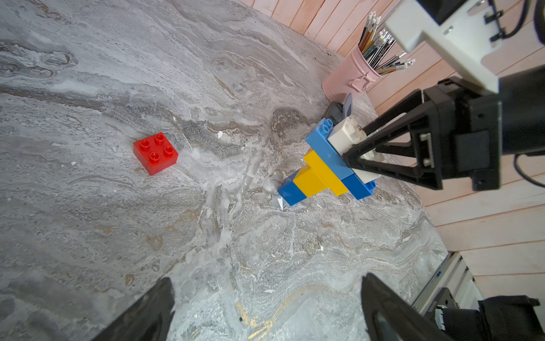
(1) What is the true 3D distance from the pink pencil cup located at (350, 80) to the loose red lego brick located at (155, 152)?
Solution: around 446 mm
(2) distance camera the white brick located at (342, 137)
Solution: around 193 mm
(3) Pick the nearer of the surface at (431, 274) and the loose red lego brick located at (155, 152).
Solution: the loose red lego brick located at (155, 152)
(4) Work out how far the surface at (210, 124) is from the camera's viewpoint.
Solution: around 277 mm
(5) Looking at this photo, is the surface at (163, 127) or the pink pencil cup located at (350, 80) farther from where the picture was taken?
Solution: the pink pencil cup located at (350, 80)
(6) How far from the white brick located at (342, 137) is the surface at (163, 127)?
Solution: around 211 mm
